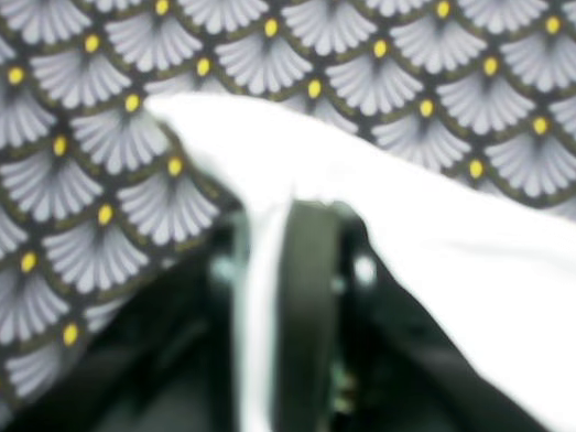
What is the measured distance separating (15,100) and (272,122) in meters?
0.087

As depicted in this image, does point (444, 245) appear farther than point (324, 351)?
Yes

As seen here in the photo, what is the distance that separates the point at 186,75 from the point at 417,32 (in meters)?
0.082

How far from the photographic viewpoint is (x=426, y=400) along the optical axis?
0.241 ft

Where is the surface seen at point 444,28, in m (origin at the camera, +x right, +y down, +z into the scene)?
(0.055, -0.065, 0.220)

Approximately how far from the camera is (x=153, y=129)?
7.96 inches

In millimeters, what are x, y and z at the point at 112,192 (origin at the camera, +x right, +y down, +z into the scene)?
(-57, -7, 195)

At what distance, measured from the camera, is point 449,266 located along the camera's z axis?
0.179 metres

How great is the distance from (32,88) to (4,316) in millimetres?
78

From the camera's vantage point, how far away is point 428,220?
0.601 feet

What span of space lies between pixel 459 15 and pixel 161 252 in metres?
0.134

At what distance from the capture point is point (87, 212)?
192mm

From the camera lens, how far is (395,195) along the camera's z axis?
18.5 centimetres

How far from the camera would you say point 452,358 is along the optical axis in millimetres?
79

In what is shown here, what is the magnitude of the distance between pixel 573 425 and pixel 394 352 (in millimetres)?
117

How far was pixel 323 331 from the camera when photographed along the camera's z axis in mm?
100

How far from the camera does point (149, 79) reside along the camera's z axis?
0.685ft

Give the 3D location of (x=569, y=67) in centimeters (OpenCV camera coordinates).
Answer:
(9.7, -5.1, 21.5)

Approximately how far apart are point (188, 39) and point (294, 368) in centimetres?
14.8
